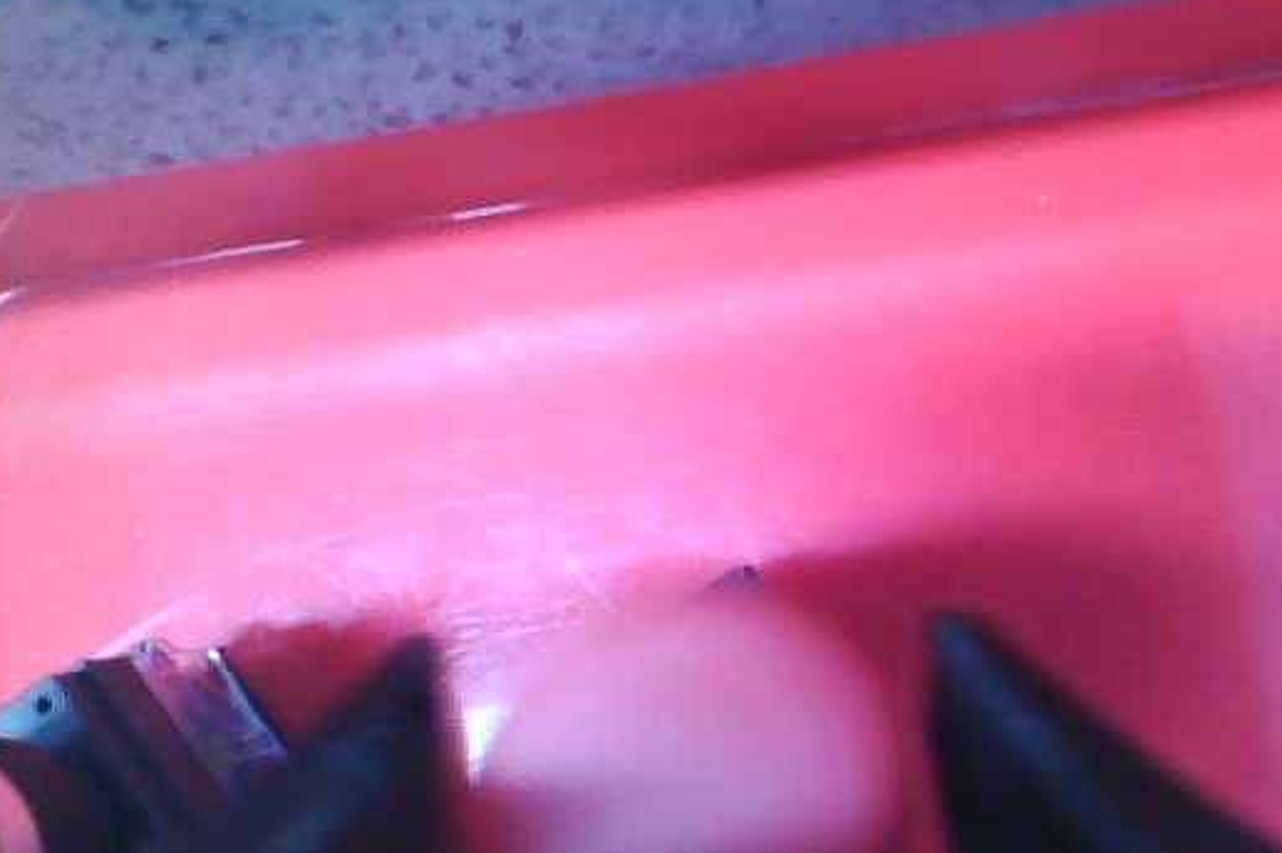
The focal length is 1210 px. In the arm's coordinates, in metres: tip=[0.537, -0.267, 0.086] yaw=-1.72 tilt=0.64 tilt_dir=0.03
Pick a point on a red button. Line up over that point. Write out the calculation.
Red button: pixel (680, 794)
Going straight down, the gripper lands at: (700, 717)
Offset right in the picture ≈ 0.001 m
Offset up in the picture ≈ -0.006 m
Picture right, in the arm's axes = (cos(yaw), sin(yaw)) = (cos(-1.72), sin(-1.72)) = (-0.149, -0.989)
Picture up, in the arm's axes = (-sin(yaw), cos(yaw)) = (0.989, -0.149)
Move = offset right * picture right + offset up * picture up = 0.001 * (-0.149, -0.989) + (-0.006) * (0.989, -0.149) = (-0.006, 0.000) m
New position = tip + move = (0.537, -0.267) + (-0.006, 0.000) = (0.531, -0.267) m
Distance to move = sqrt((-0.006)^2 + 0.000^2) = 0.006 m
Lined up already (within 0.02 m)? 0.006 < 0.02, so yes
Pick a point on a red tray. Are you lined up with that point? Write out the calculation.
Red tray: pixel (884, 368)
Going straight down, the gripper lands at: (700, 717)
Offset right in the picture ≈ 0.021 m
Offset up in the picture ≈ 0.048 m
Picture right, in the arm's axes = (cos(yaw), sin(yaw)) = (cos(-1.72), sin(-1.72)) = (-0.149, -0.989)
Picture up, in the arm's axes = (-sin(yaw), cos(yaw)) = (0.989, -0.149)
Move = offset right * picture right + offset up * picture up = 0.021 * (-0.149, -0.989) + 0.048 * (0.989, -0.149) = (0.044, -0.028) m
New position = tip + move = (0.537, -0.267) + (0.044, -0.028) = (0.581, -0.295) m
Distance to move = sqrt(0.044^2 + (-0.028)^2) = 0.052 m
Lined up (within 0.02 m)? 0.052 >= 0.02, so no
